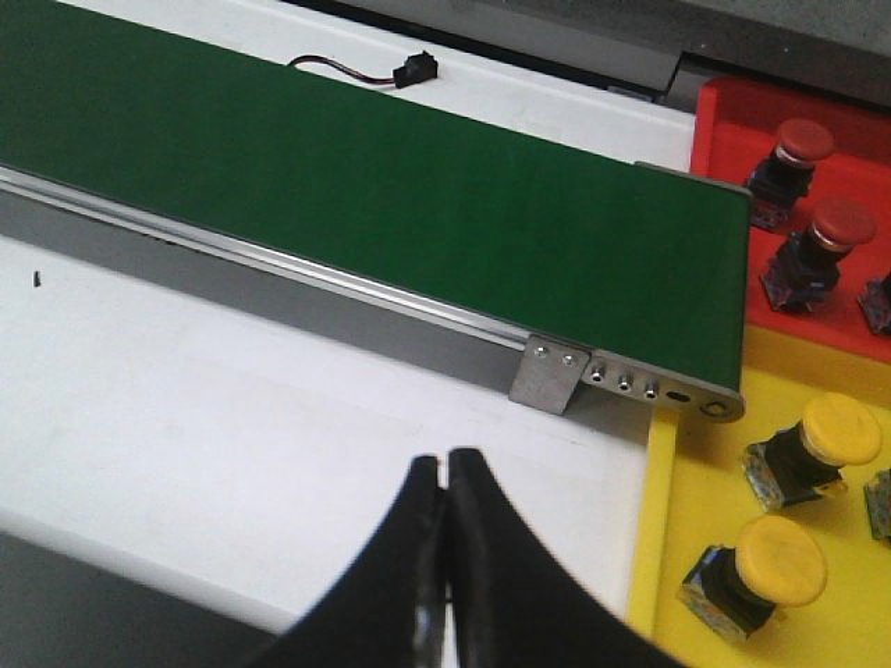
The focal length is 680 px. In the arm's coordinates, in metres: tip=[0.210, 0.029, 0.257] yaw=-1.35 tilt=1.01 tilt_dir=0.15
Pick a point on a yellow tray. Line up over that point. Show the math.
Yellow tray: pixel (700, 501)
Going straight down, the gripper lands: below the picture
Offset right in the picture: about 0.163 m
Offset up in the picture: about 0.104 m
Picture right, in the arm's axes = (cos(yaw), sin(yaw)) = (cos(-1.35), sin(-1.35)) = (0.219, -0.976)
Picture up, in the arm's axes = (-sin(yaw), cos(yaw)) = (0.976, 0.219)
Move = offset right * picture right + offset up * picture up = 0.163 * (0.219, -0.976) + 0.104 * (0.976, 0.219) = (0.137, -0.136) m
Target = tip + move = (0.210, 0.029) + (0.137, -0.136) = (0.347, -0.107) m
Distance to move = sqrt(0.137^2 + (-0.136)^2) = 0.193 m
Lined up before moving (within 0.02 m)? 0.193 >= 0.02, so no
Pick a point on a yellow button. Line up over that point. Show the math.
Yellow button: pixel (781, 562)
Going straight down, the gripper lands: below the picture
Offset right in the picture: about 0.155 m
Offset up in the picture: about 0.047 m
Picture right, in the arm's axes = (cos(yaw), sin(yaw)) = (cos(-1.35), sin(-1.35)) = (0.219, -0.976)
Picture up, in the arm's axes = (-sin(yaw), cos(yaw)) = (0.976, 0.219)
Move = offset right * picture right + offset up * picture up = 0.155 * (0.219, -0.976) + 0.047 * (0.976, 0.219) = (0.080, -0.141) m
Target = tip + move = (0.210, 0.029) + (0.080, -0.141) = (0.290, -0.112) m
Distance to move = sqrt(0.080^2 + (-0.141)^2) = 0.162 m
Lined up before moving (within 0.02 m)? 0.162 >= 0.02, so no
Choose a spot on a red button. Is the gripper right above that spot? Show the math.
Red button: pixel (802, 138)
Going straight down, the gripper lands: below the picture
Offset right in the picture: about 0.253 m
Offset up in the picture: about 0.322 m
Picture right, in the arm's axes = (cos(yaw), sin(yaw)) = (cos(-1.35), sin(-1.35)) = (0.219, -0.976)
Picture up, in the arm's axes = (-sin(yaw), cos(yaw)) = (0.976, 0.219)
Move = offset right * picture right + offset up * picture up = 0.253 * (0.219, -0.976) + 0.322 * (0.976, 0.219) = (0.370, -0.176) m
Target = tip + move = (0.210, 0.029) + (0.370, -0.176) = (0.580, -0.147) m
Distance to move = sqrt(0.370^2 + (-0.176)^2) = 0.410 m
Lined up (within 0.02 m)? 0.410 >= 0.02, so no
